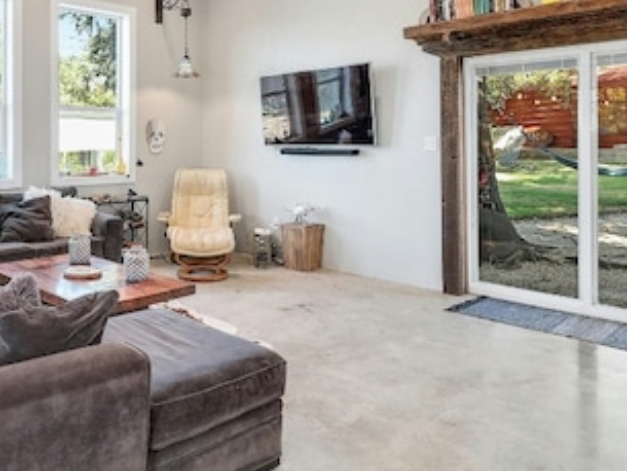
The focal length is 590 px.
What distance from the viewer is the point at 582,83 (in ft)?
15.9

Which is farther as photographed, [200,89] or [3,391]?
[200,89]

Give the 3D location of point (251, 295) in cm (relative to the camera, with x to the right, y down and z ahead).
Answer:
(-56, 51, 514)

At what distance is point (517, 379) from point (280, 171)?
360cm

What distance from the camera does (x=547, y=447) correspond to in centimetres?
287

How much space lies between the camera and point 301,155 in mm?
6383

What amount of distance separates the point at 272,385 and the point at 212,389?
0.31 m

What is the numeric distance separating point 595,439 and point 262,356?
5.22 feet

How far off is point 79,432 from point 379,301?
368 centimetres

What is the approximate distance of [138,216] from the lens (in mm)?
6165

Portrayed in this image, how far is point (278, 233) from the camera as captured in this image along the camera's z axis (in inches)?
261

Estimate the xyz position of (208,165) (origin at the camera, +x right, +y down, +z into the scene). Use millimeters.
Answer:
(-1327, -878, 7203)

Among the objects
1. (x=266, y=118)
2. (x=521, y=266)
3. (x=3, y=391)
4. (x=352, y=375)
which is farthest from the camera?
(x=266, y=118)

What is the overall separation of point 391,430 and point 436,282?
2863 millimetres

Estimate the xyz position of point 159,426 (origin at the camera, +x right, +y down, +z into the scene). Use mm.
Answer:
(-517, 632, 1930)

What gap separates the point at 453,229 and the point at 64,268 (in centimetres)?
328

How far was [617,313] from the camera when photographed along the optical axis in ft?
16.1

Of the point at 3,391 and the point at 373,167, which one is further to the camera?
the point at 373,167

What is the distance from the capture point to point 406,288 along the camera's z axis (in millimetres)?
5621

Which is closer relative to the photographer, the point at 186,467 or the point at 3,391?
the point at 3,391

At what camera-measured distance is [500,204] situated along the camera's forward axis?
540 cm

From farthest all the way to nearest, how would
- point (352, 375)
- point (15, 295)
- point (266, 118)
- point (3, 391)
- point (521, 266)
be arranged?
point (266, 118)
point (521, 266)
point (352, 375)
point (15, 295)
point (3, 391)

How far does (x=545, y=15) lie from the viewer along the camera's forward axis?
14.8 feet
